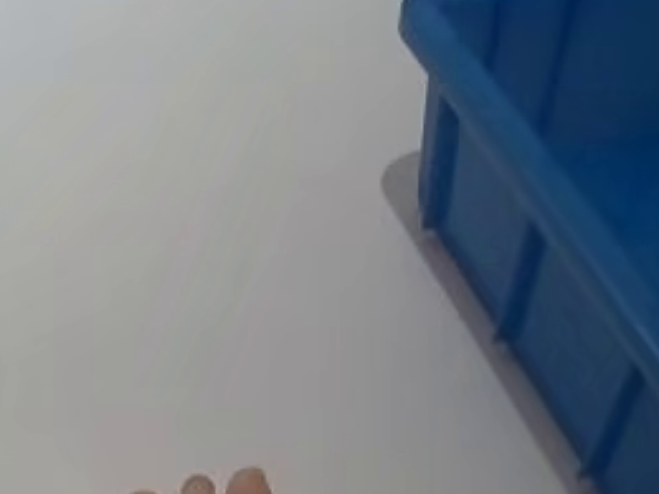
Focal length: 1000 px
1. Estimate how far from the lens the point at (214, 480) is. Answer in a sentence.
The picture puts the point at (214, 480) at a depth of 24.6 cm.
2. Estimate how far from the lens the point at (389, 487) is. Answer in a sentence.
The picture puts the point at (389, 487) at a depth of 24.6 cm.
3. Estimate how far from the lens the point at (211, 186) is. Answer in a sentence.
The picture puts the point at (211, 186) at a depth of 31.3 cm.
4. Estimate how far from the lens the point at (191, 381) is. Answer in a sentence.
The picture puts the point at (191, 381) at a depth of 26.6 cm.
5. Estimate how far from the lens the point at (67, 178) is. Answer in a sentence.
The picture puts the point at (67, 178) at a depth of 31.3 cm.
6. Estimate how far from the lens the point at (290, 406) is. Answer in a sentence.
The picture puts the point at (290, 406) at a depth of 26.0 cm.
